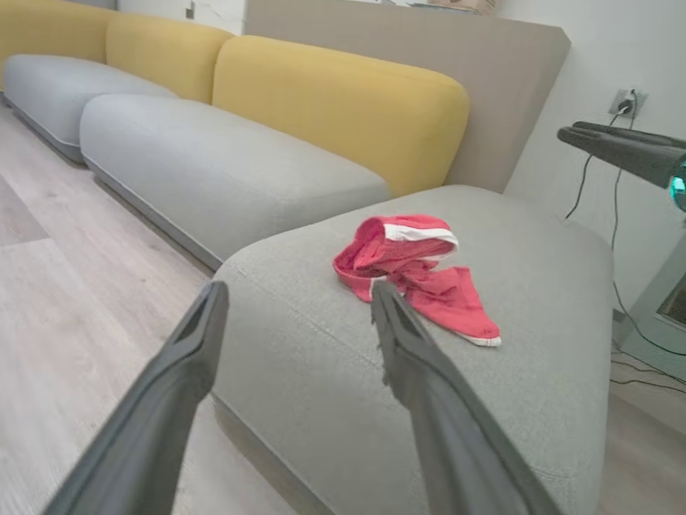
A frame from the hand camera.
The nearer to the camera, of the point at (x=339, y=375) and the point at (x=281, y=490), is the point at (x=339, y=375).
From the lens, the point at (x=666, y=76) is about 115 centimetres away.
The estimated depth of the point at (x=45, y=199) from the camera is 119 centimetres.
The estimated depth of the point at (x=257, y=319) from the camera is 49 centimetres.
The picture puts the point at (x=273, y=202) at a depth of 84 centimetres.
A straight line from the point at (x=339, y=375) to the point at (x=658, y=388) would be 122 centimetres long.
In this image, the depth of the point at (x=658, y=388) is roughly 114 centimetres.
